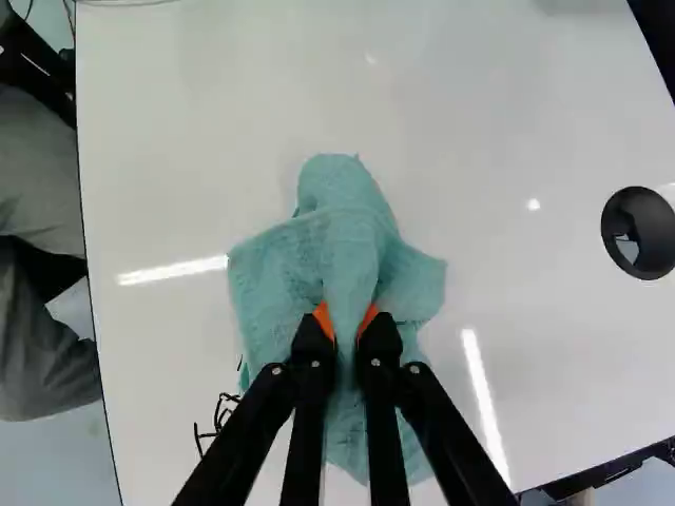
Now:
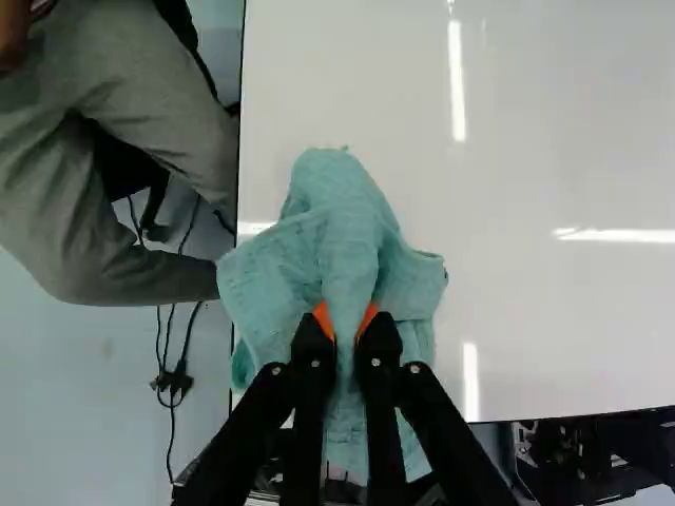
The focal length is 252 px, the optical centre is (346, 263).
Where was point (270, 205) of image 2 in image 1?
[129, 353]
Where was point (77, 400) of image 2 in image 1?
[75, 483]
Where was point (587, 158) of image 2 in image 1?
[451, 231]
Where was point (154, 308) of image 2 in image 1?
hidden
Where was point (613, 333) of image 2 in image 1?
[504, 413]
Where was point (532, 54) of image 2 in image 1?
[379, 130]
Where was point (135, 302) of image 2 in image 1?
[89, 399]
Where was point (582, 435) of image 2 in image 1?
hidden
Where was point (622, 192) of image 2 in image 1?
[494, 259]
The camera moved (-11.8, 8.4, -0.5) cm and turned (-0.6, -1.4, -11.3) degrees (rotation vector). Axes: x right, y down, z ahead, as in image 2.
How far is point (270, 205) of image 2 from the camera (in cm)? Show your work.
In image 1: (129, 353)
Lens distortion: small
Corrected for the turn = (129, 353) rotated by (0.6, 1.4, 11.3) degrees = (127, 306)
Shift in x = 127 − 270 = -143 px
Pixels from centre = 127 − 346 = -219 px
Depth = (focal length × move right − pixels from centre × move ahead) ÷ shift = (252 × (-11.8) − (-219) × (-0.5)) ÷ (-143) = (-2973.6 − 109.5) ÷ (-143) = -3083.1 ÷ (-143) = 21.6 cm
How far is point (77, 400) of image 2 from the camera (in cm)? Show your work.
In image 1: (75, 483)
Lens distortion: too large to triangulate
Depth ≈ 91.3 cm
